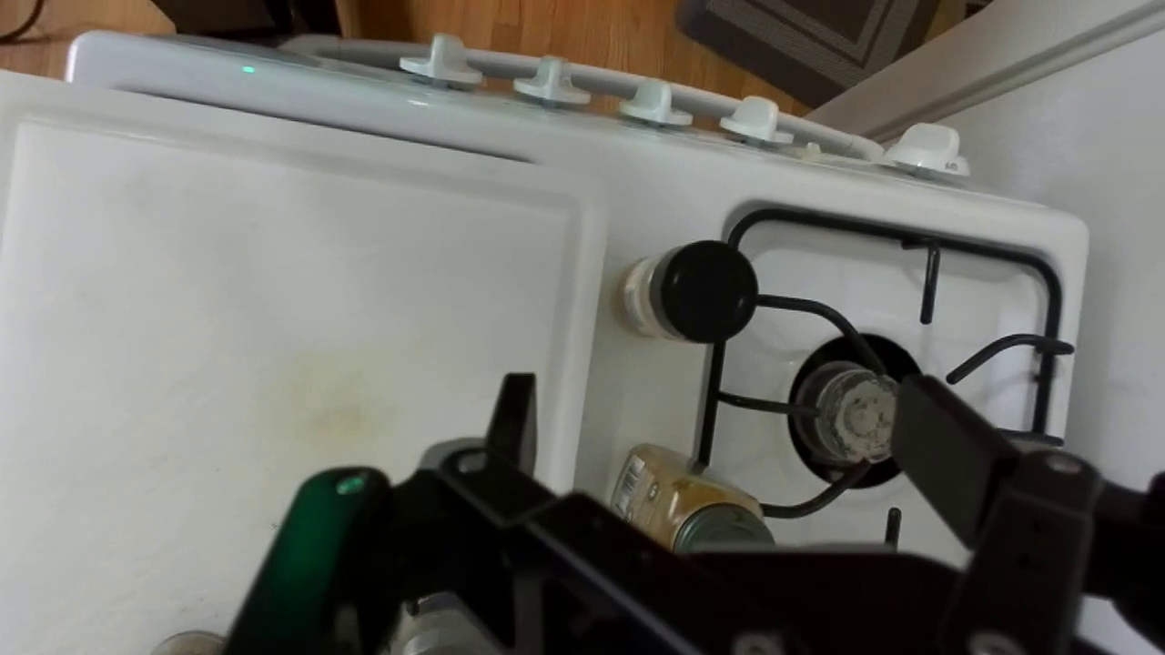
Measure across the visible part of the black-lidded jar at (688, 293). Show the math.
True size ≈ 4.4 cm
Edge pixels: (676, 247), (702, 344)
Size in the image = √((702 - 676)² + (344 - 247)²) = 100 px
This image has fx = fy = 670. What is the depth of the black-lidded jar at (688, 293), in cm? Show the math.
Distance from the camera = focal length × true size / size in the image = 670 × 4.4 / 100 = 29.5 cm
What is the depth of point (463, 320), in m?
0.338
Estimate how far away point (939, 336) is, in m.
0.457
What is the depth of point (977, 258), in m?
0.460
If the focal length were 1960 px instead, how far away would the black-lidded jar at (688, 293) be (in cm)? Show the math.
Distance from the camera = focal length × true size / size in the image = 1960 × 4.4 / 100 = 86.2 cm
